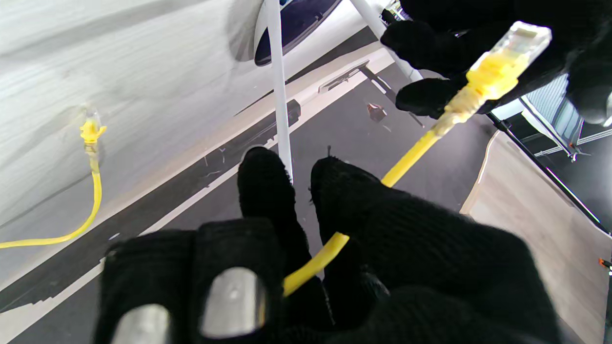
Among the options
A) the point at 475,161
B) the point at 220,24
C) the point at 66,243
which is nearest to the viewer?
the point at 220,24

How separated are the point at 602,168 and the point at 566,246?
2.792 metres

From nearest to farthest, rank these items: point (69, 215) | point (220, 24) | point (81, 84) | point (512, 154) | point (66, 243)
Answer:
1. point (81, 84)
2. point (220, 24)
3. point (69, 215)
4. point (66, 243)
5. point (512, 154)

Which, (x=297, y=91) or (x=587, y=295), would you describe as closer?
(x=297, y=91)

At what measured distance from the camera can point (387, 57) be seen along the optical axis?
86.6 cm

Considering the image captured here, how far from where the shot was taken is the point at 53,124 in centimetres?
20.2

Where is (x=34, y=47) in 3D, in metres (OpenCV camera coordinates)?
(-0.157, -0.072, 0.149)

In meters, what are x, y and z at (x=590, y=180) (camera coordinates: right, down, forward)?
(2.861, 0.084, 2.661)

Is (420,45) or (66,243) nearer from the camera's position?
(420,45)

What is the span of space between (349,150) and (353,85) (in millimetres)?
213

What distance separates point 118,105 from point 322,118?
0.470 meters

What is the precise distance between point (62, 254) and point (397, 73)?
2.996ft

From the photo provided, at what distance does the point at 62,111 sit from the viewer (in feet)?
0.653

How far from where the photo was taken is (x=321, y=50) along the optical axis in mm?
628

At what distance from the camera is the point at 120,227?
16.40 inches

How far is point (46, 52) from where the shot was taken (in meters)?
0.157

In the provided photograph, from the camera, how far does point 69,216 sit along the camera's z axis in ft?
1.101

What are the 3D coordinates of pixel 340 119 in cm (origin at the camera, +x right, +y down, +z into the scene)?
(8.8, -13.2, 67.6)

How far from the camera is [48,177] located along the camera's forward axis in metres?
0.247

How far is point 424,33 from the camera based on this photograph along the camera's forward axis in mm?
147

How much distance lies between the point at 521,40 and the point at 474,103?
1.07 inches

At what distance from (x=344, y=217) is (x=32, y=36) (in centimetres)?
19.8

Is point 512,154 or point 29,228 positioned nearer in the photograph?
point 29,228
